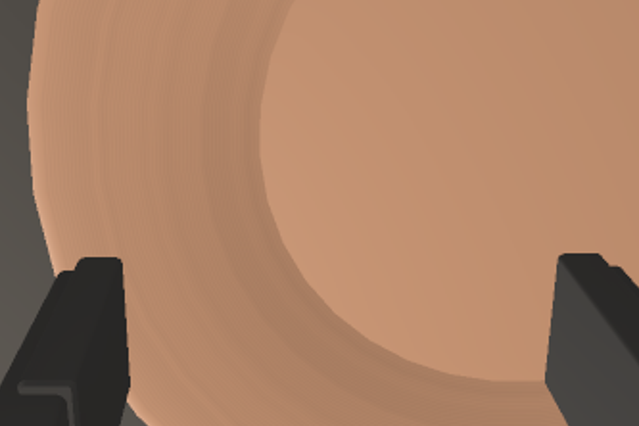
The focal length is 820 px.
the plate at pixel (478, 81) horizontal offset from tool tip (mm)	right: 42
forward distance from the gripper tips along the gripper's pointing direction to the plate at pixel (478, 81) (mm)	93
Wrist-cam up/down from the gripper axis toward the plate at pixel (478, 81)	up
